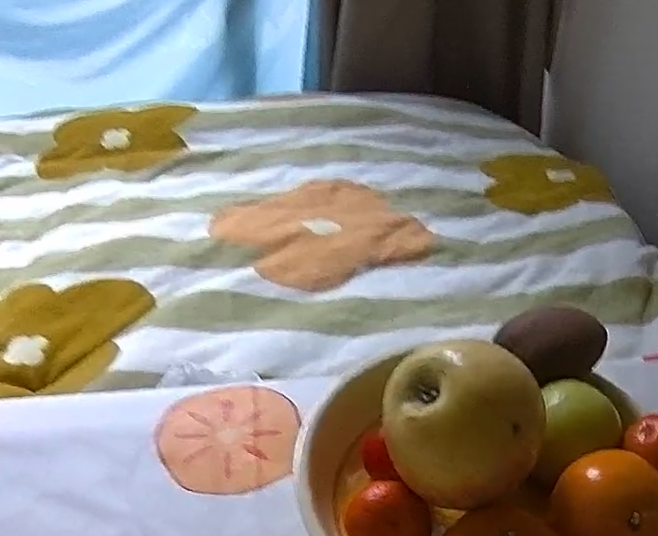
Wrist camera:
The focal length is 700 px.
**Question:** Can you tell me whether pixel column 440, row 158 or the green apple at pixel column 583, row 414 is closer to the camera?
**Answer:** green apple at pixel column 583, row 414

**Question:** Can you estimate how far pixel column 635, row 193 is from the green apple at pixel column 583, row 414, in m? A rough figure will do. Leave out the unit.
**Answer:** 1.0

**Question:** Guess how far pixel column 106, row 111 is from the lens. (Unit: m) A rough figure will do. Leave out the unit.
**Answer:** 1.3

